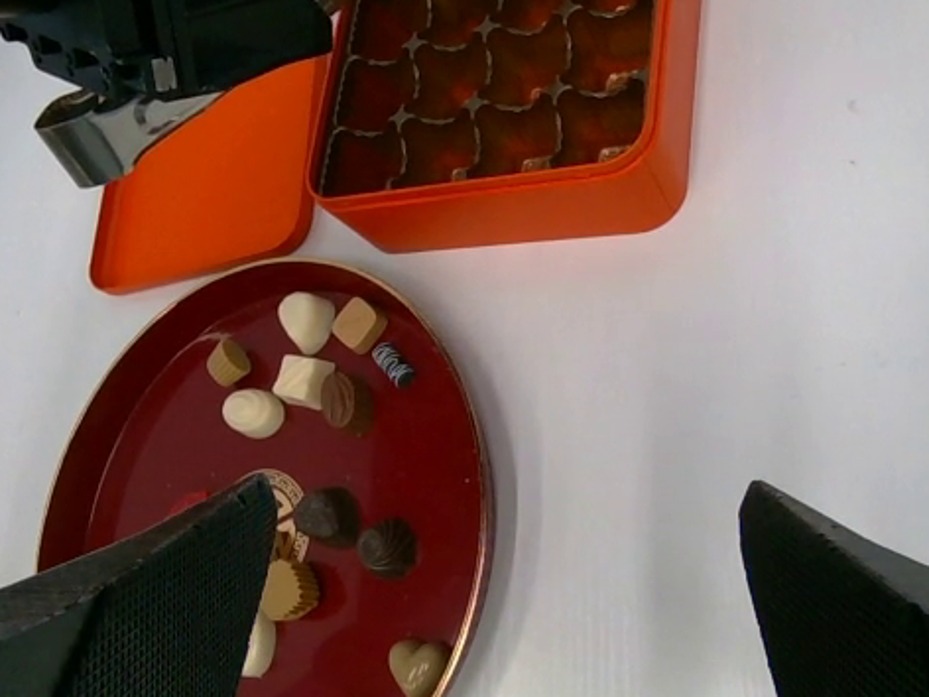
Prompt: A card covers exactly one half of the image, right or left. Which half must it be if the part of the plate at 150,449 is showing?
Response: Right

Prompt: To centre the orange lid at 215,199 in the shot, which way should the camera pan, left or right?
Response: Left

